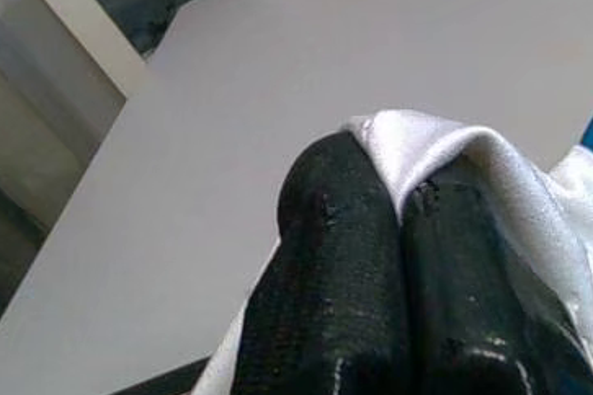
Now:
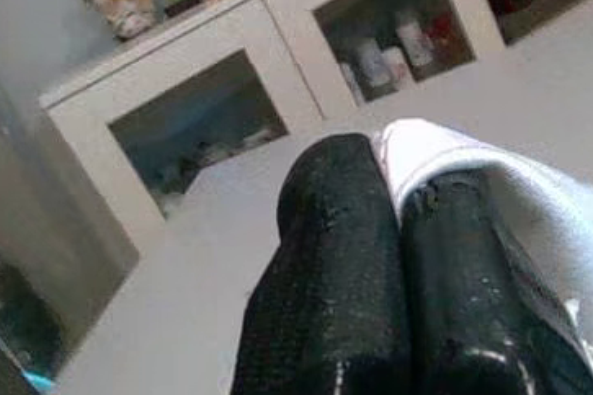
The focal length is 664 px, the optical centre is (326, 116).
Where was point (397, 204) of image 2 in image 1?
on the gripper
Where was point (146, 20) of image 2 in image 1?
out of view
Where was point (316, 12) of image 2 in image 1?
out of view
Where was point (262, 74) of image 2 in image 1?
out of view
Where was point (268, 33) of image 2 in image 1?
out of view
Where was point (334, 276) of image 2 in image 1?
on the gripper
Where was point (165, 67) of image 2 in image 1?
out of view
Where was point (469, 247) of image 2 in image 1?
on the gripper
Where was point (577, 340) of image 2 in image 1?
on the gripper
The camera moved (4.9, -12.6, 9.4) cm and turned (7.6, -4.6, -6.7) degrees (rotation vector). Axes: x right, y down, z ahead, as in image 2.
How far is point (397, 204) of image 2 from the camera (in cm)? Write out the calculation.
In image 1: it moves with the camera, so can't triangulate
Depth by eye ≈ 7.8 cm
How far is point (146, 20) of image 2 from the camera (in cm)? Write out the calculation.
In image 1: out of view, so can't triangulate
Depth by eye ≈ 128.2 cm
